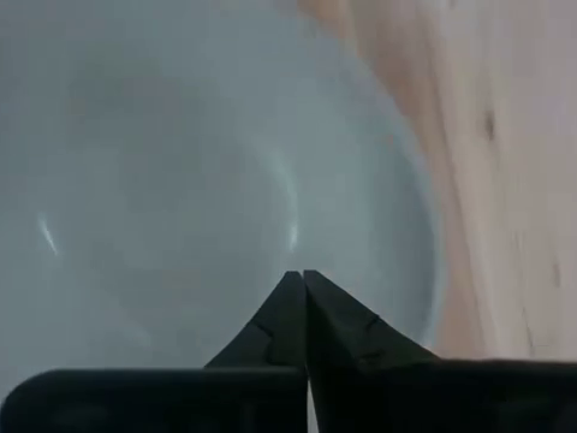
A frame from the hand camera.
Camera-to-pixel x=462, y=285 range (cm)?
27.6 cm.

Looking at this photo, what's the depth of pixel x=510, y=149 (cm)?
23.7 cm.

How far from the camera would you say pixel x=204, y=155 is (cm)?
22.5 cm.

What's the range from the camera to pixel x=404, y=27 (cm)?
21.3 cm.

